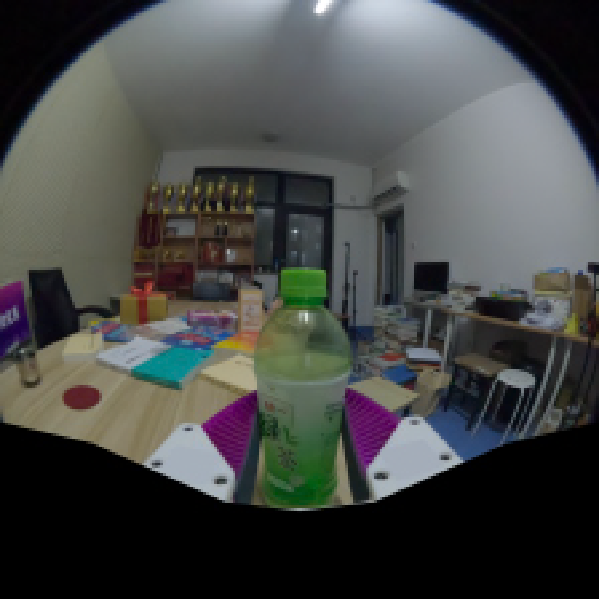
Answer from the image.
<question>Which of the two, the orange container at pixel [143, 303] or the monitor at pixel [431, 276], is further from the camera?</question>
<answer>the monitor</answer>
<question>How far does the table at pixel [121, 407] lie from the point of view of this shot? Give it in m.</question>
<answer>0.25 m</answer>
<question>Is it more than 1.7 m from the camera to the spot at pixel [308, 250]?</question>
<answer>yes</answer>
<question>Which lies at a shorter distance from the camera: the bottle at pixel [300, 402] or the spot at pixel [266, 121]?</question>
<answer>the bottle at pixel [300, 402]</answer>
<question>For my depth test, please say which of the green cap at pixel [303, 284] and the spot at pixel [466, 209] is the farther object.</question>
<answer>the spot at pixel [466, 209]</answer>
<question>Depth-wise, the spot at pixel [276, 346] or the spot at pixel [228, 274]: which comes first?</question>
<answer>the spot at pixel [276, 346]</answer>
